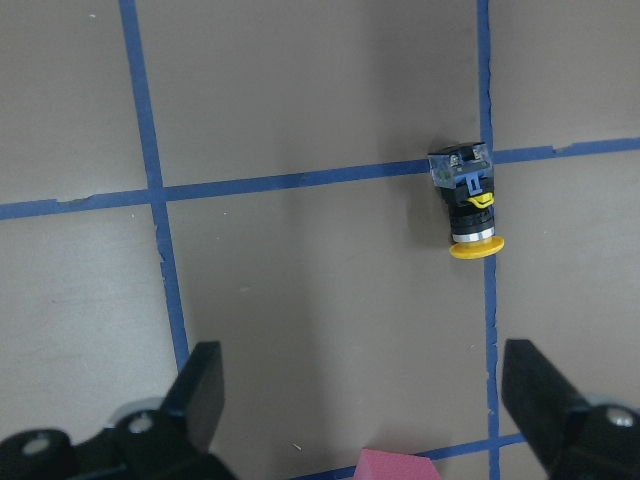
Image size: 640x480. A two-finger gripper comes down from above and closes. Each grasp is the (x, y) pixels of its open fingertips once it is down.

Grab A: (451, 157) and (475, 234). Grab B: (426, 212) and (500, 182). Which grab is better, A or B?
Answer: B

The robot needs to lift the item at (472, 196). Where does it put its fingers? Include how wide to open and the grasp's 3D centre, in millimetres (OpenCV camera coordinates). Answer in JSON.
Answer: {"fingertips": [[429, 209], [495, 188]], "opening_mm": 52, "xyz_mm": [97, -28, 336]}

